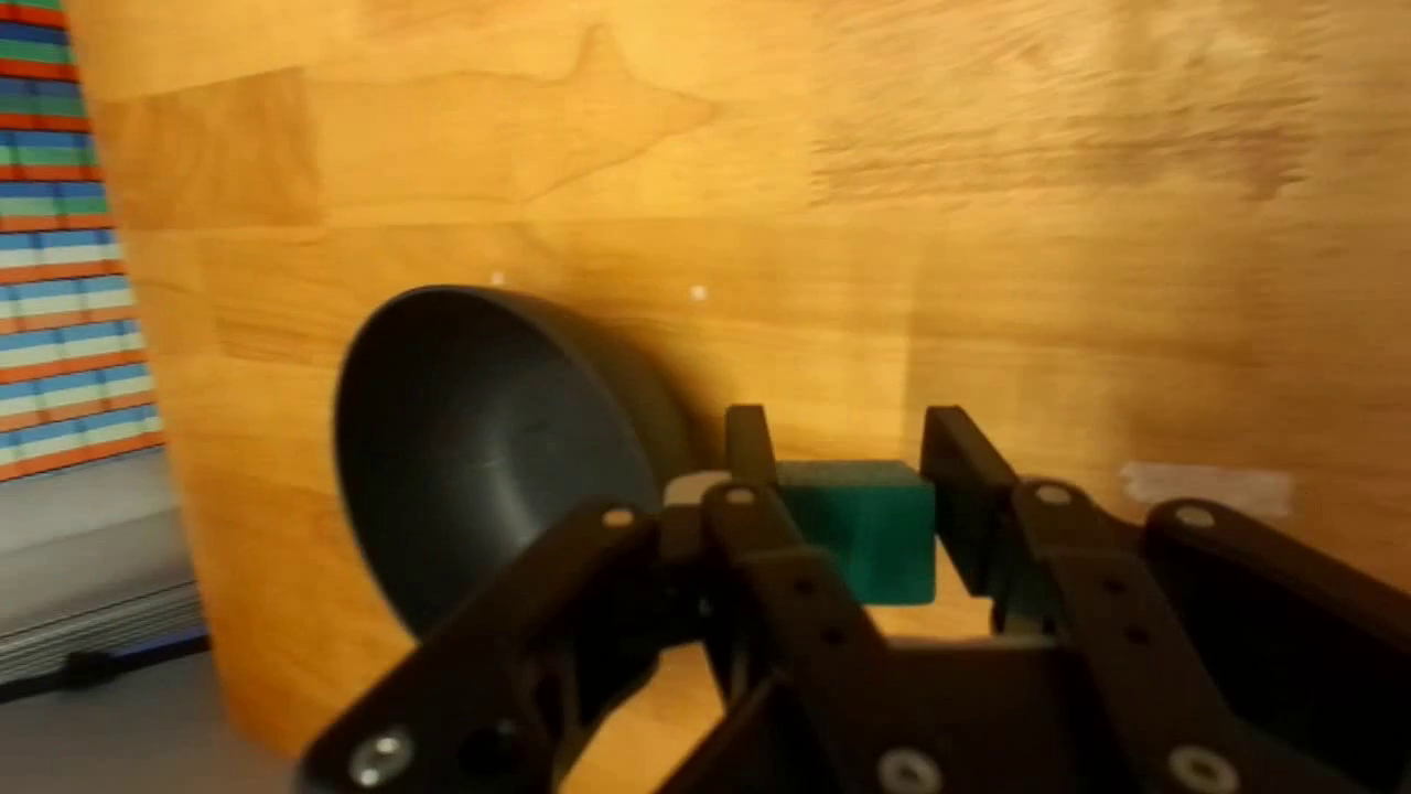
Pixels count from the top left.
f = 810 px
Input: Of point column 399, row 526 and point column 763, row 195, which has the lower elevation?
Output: point column 763, row 195
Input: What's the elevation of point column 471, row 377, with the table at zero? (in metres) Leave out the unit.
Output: 0.017
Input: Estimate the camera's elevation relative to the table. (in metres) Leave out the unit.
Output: 0.259
